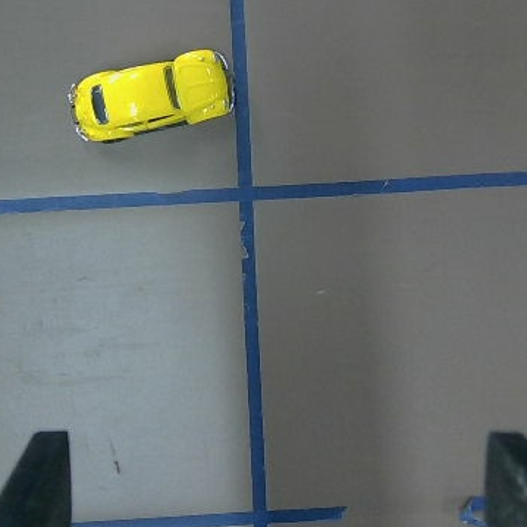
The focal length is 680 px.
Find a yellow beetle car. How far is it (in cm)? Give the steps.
Pixel: (122, 104)
Edges: (72, 115), (230, 78)
Apparent size = √((230 - 72)² + (115 - 78)²) = 162 px
Real size ≈ 11.3 cm
Depth = focal length × real size / apparent size = 680 × 11.3 / 162 = 47.4 cm
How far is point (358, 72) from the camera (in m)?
0.489
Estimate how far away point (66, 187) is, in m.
0.491
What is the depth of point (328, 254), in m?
0.495
